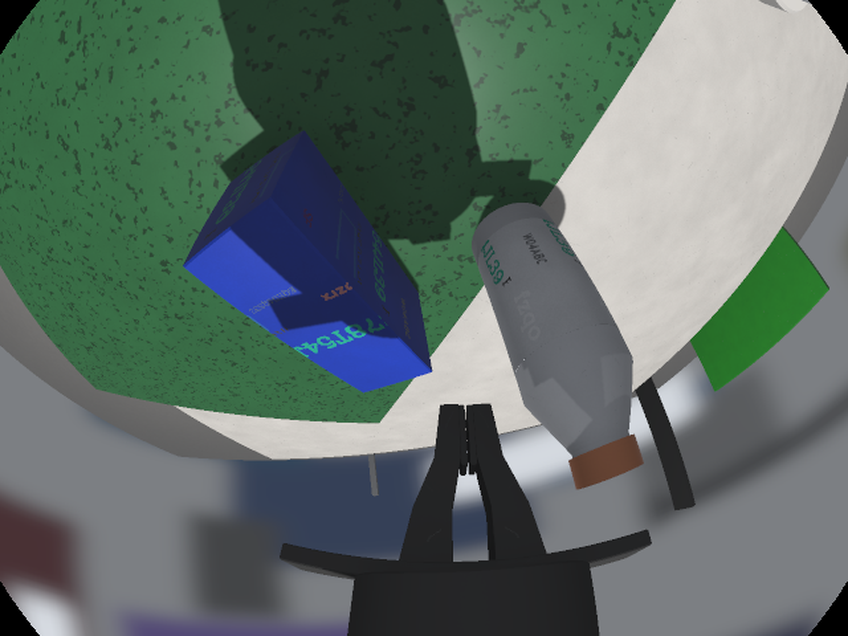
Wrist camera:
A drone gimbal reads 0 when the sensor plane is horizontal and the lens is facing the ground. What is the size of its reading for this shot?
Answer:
~54 deg
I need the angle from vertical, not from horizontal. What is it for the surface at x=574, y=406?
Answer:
~26 deg
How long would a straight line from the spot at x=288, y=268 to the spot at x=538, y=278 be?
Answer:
~10.0 centimeters
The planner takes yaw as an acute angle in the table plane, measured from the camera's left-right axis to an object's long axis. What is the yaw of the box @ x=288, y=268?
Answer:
~68 deg
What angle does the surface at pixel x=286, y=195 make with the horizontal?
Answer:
~90 deg
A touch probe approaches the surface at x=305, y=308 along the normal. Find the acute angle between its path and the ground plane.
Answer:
~90 deg
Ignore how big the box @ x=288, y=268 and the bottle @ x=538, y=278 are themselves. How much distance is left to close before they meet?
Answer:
~4.3 centimeters
